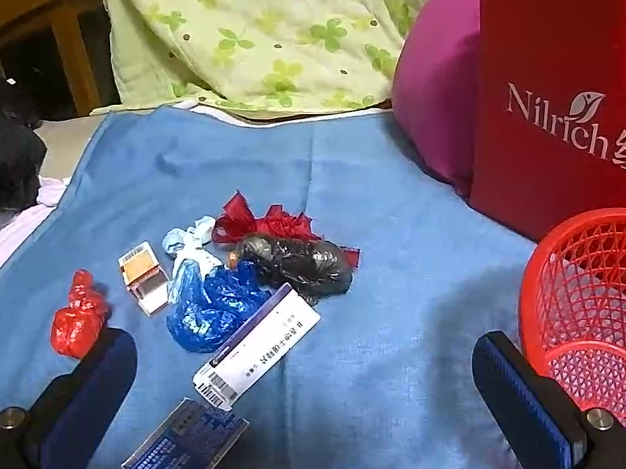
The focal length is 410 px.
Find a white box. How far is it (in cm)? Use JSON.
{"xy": [259, 344], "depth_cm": 33.9}
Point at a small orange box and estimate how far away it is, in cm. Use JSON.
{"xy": [144, 278], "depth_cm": 42.8}
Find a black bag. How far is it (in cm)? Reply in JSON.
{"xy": [299, 262], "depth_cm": 39.1}
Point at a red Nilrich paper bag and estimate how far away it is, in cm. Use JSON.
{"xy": [619, 103], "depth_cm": 24.9}
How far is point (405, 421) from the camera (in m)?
0.285
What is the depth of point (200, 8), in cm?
98.5
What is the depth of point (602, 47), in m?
0.237
